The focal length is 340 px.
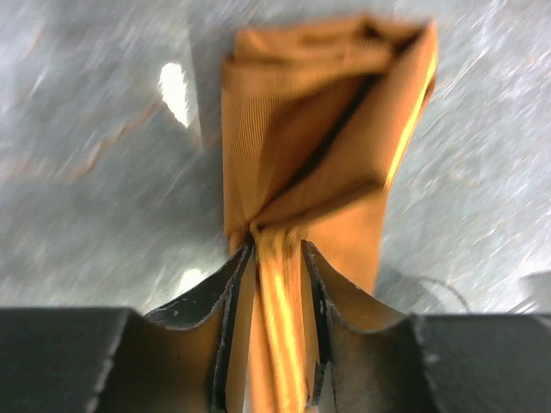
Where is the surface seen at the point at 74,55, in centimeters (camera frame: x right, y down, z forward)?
(-5.6, -4.1, 9.0)

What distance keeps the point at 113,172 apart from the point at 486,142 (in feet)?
0.751

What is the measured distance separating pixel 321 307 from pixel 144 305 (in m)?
0.089

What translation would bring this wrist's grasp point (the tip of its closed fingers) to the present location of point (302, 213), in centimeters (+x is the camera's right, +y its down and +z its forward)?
(1.2, -1.6, 0.2)

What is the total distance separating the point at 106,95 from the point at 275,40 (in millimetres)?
58

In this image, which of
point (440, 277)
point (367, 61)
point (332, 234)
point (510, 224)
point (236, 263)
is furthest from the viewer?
point (510, 224)

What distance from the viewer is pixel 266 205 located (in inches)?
5.88

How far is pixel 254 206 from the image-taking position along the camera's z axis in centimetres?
14.3

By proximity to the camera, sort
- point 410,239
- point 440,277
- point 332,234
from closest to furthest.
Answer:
point 332,234, point 410,239, point 440,277

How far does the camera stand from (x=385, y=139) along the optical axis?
0.143 meters

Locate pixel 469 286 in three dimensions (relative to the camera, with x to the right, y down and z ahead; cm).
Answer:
(19.1, 8.0, 33.9)

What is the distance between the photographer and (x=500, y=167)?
0.831ft

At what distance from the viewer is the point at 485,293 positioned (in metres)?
0.377

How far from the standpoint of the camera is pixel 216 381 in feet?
0.220

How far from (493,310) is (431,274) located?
0.227m

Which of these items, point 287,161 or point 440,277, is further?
point 440,277

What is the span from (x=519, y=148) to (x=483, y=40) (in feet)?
0.391

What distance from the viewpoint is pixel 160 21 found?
9.7cm

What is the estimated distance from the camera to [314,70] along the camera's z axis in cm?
12.7

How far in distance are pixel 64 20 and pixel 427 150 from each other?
0.178m

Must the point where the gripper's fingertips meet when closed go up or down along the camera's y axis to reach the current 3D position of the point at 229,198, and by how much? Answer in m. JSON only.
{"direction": "up", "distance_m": 0.022}

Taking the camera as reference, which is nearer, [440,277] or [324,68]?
[324,68]

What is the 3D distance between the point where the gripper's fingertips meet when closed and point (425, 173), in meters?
0.113

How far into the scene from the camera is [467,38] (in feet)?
0.554

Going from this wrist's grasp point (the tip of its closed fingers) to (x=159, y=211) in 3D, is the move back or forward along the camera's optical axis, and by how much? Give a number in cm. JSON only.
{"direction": "back", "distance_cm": 2.5}

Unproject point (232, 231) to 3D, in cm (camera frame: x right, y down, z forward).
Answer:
(-2.1, 1.0, 14.5)

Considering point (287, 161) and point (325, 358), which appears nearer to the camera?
point (325, 358)
